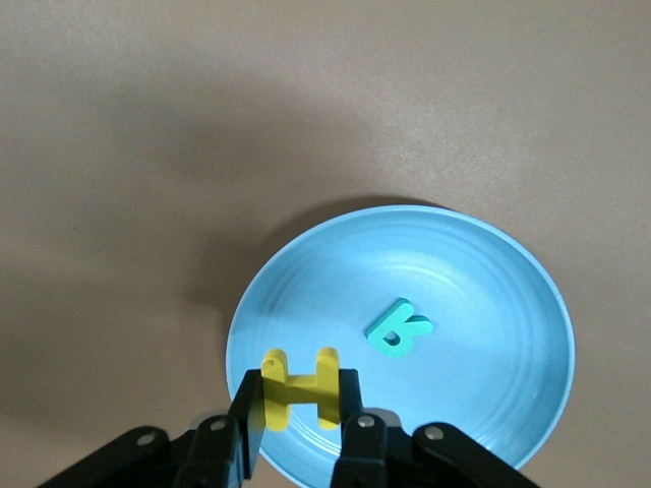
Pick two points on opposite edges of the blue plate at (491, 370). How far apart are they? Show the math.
True span ≈ 18.2 cm
Edges: (253, 280), (572, 361)
Span in pixels = √((572 − 253)² + (361 − 280)²) = 329 px
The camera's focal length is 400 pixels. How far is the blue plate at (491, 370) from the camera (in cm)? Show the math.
Distance from the camera = focal length × true span ÷ span in pixels = 400 × 18.2 ÷ 329 = 22.1 cm
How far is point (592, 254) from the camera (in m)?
0.228
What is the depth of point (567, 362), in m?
0.218
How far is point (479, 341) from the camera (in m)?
0.239
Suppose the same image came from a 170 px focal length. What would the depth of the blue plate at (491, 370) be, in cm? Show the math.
Distance from the camera = focal length × true span ÷ span in pixels = 170 × 18.2 ÷ 329 = 9.4 cm
